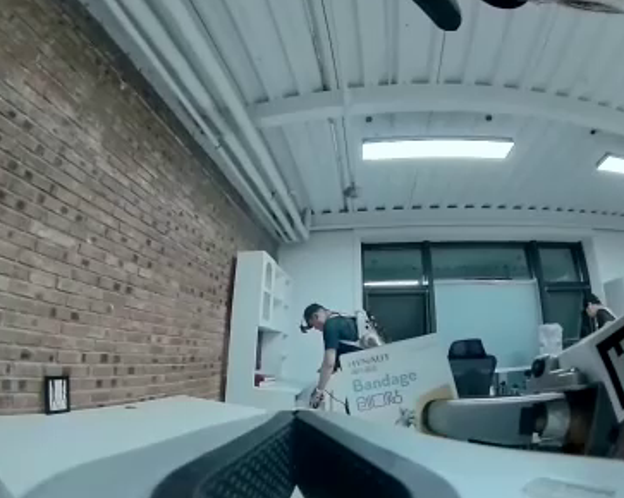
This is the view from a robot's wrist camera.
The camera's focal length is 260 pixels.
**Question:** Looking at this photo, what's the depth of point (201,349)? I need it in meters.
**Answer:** 1.7 m.

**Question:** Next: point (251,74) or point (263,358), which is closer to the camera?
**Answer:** Point (251,74).

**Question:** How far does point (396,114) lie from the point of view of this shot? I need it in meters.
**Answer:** 2.1 m.

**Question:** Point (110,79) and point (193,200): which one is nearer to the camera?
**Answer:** Point (110,79).

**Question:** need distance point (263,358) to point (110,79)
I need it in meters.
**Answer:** 2.6 m.

